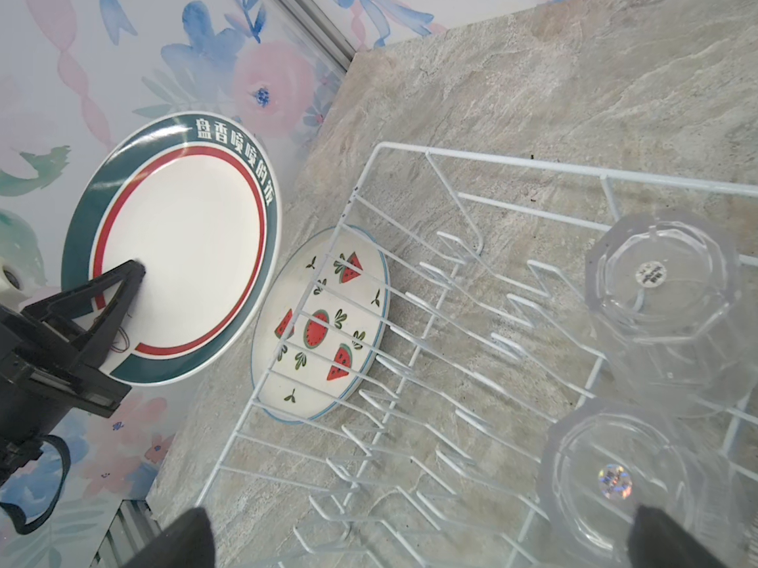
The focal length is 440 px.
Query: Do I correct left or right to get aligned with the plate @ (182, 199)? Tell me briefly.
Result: The plate @ (182, 199) lies to the gripper's left.
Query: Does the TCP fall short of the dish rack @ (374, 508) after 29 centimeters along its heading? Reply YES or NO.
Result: NO
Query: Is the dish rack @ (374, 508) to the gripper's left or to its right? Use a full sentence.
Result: In this image, the dish rack @ (374, 508) sits on the gripper's left.
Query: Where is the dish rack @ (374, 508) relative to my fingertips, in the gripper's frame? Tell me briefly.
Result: It's 3.7 centimeters left, 24.9 centimeters down and 19.7 centimeters forward.
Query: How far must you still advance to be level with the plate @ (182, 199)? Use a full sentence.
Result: Along where the gripper points, the separation between its tips and the plate @ (182, 199) is 29.0 centimeters.
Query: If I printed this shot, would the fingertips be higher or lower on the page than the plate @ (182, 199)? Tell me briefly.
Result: In the shot, the fingertips appear lower than the plate @ (182, 199).
